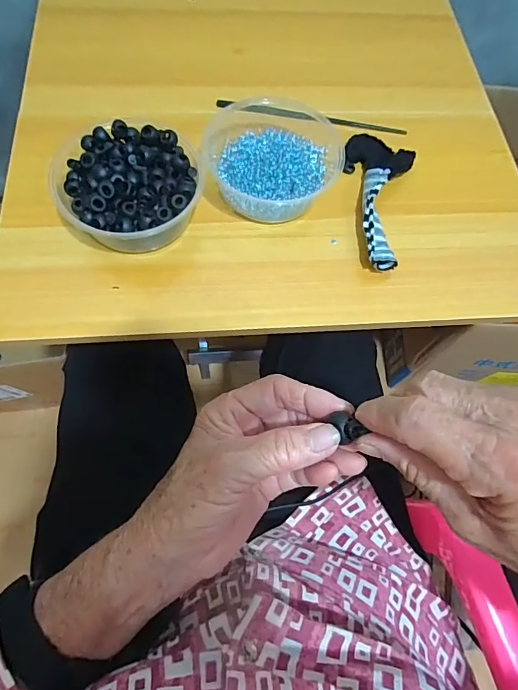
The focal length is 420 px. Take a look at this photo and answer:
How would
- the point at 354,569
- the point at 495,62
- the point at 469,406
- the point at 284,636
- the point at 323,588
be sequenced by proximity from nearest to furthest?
the point at 469,406 < the point at 284,636 < the point at 323,588 < the point at 354,569 < the point at 495,62

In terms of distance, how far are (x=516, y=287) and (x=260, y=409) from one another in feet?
1.146

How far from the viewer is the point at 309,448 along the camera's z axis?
0.222 meters

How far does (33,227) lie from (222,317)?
229 mm

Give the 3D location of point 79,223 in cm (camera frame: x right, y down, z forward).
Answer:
(-16.6, -11.2, 39.0)

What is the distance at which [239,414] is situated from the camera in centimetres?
24.9

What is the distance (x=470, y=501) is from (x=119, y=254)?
387mm

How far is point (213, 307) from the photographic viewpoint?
0.425m

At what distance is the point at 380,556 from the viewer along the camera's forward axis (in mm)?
393

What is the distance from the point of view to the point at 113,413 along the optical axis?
20.23 inches

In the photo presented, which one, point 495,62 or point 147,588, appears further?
point 495,62

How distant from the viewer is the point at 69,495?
1.532ft

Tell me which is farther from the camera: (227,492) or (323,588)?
(323,588)

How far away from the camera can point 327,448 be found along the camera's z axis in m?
0.223

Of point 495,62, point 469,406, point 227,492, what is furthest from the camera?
point 495,62

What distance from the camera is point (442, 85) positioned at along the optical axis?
0.593 m

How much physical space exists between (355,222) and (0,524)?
0.820 m

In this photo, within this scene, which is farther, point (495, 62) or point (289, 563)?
point (495, 62)

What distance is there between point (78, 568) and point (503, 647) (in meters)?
0.326

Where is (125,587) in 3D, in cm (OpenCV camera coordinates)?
(-7.1, 12.9, 22.5)

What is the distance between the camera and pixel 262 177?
45.7cm

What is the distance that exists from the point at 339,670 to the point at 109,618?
0.132 m

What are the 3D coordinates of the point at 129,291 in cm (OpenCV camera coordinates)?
(-13.0, -5.4, 42.4)
